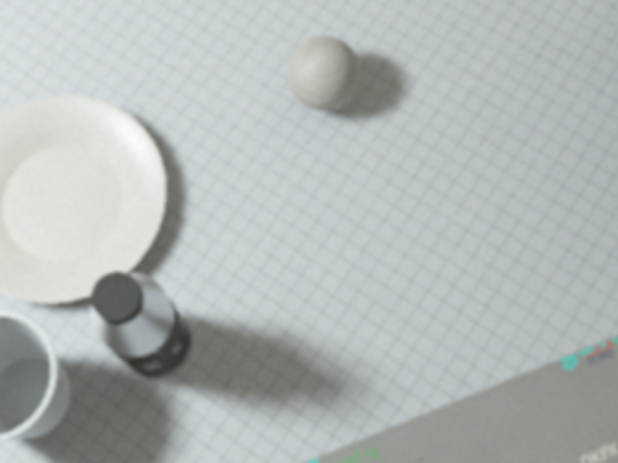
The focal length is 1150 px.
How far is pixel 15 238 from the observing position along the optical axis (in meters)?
0.86

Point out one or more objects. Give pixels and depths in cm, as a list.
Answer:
- ball (324, 72): 82.9 cm
- box (505, 457): 51.2 cm
- plate (58, 198): 86.4 cm

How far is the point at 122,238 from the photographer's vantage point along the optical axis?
847 millimetres

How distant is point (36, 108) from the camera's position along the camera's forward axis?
0.87 metres

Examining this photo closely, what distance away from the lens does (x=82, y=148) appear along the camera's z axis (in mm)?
875

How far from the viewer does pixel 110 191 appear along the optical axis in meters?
0.86
